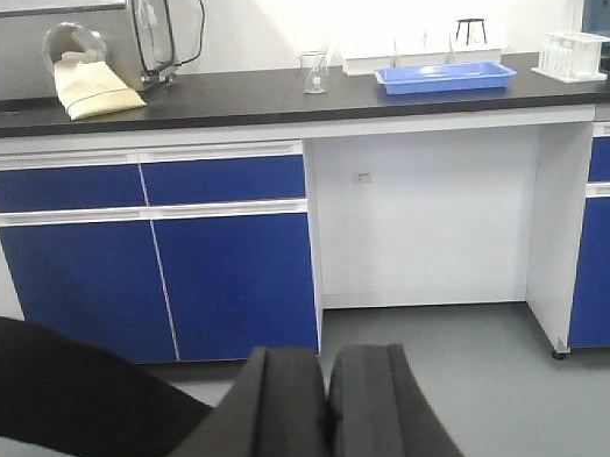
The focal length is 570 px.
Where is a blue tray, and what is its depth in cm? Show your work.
Position in the image: (418, 81)
Opposite edges: (379, 81), (515, 72)
Size in the image = √((515 - 379)² + (81 - 72)²) = 136 px
Real size ≈ 31.9 cm
Depth = focal length × real size / size in the image = 570 × 31.9 / 136 = 133.7 cm
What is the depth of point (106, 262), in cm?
147.2
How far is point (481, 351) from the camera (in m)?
1.658
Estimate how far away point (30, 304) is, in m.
1.535
